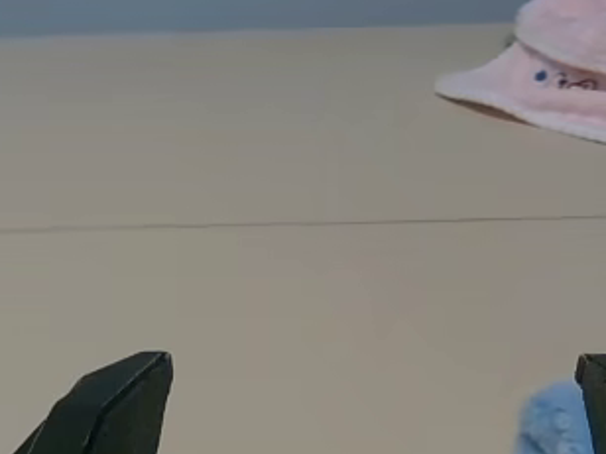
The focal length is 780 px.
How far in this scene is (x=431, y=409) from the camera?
11.07 inches

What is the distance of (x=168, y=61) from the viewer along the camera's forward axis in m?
0.820

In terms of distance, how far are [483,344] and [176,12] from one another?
29.18 inches

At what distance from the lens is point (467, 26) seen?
3.118 feet

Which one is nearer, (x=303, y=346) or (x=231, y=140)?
(x=303, y=346)

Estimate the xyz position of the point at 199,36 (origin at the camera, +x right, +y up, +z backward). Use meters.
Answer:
(-0.122, 0.223, -0.941)

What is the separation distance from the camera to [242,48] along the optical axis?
87.5cm

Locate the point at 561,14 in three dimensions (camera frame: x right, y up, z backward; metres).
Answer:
(0.218, 0.178, -0.679)

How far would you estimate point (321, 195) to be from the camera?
472mm

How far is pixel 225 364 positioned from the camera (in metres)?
0.309

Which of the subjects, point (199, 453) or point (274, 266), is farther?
point (274, 266)

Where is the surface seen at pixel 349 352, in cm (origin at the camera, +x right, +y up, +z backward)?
(1.9, -5.2, -31.5)

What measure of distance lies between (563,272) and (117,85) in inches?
19.21

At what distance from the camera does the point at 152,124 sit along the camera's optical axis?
2.018ft

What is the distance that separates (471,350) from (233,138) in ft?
1.020

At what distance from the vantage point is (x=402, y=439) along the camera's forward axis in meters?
0.266

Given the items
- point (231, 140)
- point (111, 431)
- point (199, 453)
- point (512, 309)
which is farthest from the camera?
point (231, 140)

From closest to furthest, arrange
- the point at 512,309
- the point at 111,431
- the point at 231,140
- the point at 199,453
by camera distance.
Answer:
the point at 111,431 < the point at 199,453 < the point at 512,309 < the point at 231,140

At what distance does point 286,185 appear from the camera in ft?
1.598

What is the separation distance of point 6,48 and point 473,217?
2.183 ft

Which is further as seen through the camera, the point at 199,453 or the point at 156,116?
the point at 156,116

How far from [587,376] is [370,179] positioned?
37.9 centimetres

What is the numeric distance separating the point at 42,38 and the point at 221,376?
759 millimetres
